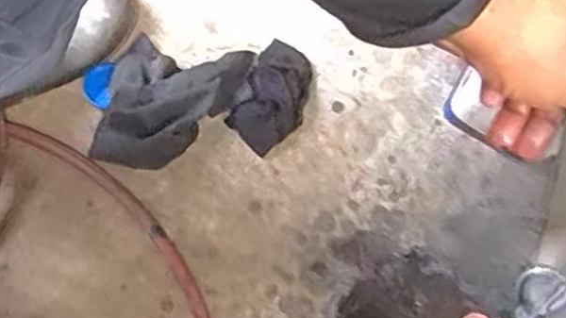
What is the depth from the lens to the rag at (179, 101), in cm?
70.7
